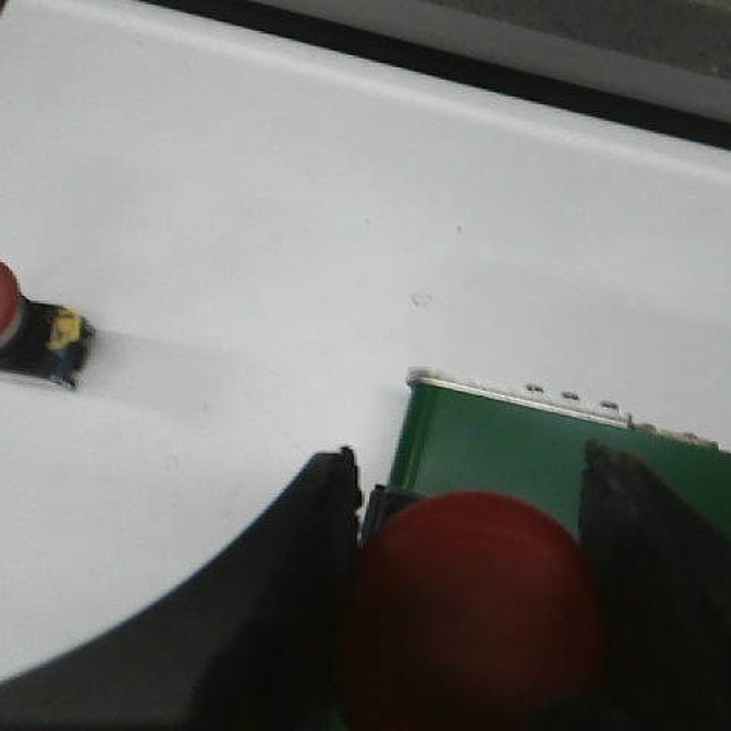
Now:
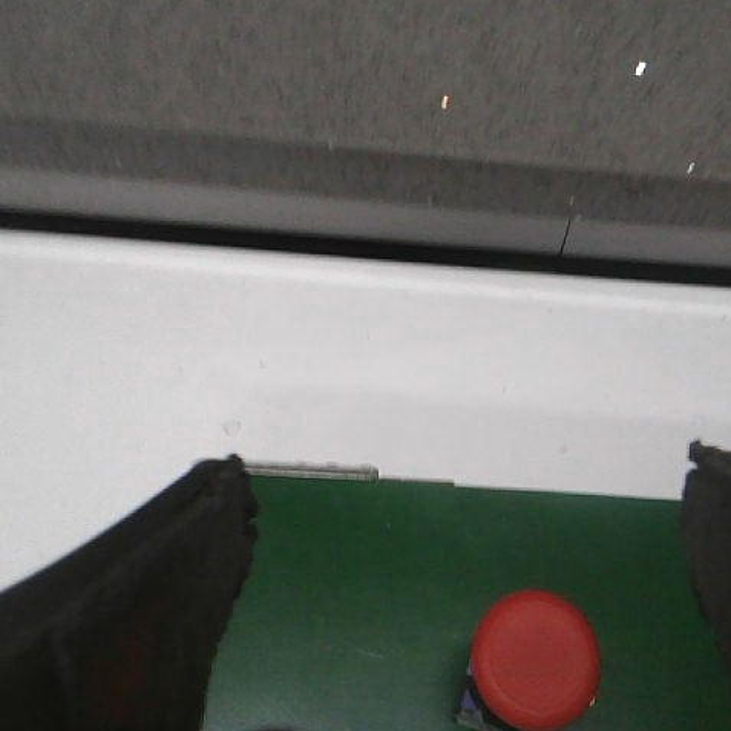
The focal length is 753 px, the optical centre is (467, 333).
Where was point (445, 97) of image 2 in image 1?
out of view
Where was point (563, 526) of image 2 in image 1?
out of view
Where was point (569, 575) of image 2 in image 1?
out of view
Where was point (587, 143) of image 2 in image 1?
out of view
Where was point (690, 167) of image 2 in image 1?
out of view
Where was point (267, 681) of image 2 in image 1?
hidden
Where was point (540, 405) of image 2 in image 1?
out of view
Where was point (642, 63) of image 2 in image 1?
out of view
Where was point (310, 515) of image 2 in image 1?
[557, 467]
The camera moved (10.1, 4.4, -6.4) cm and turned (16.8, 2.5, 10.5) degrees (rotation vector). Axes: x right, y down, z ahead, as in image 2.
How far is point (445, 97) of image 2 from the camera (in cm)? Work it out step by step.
In image 1: out of view, so can't triangulate
Estimated depth ≈ 41.9 cm
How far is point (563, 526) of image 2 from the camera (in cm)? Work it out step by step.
In image 1: out of view, so can't triangulate
Estimated depth ≈ 31.8 cm
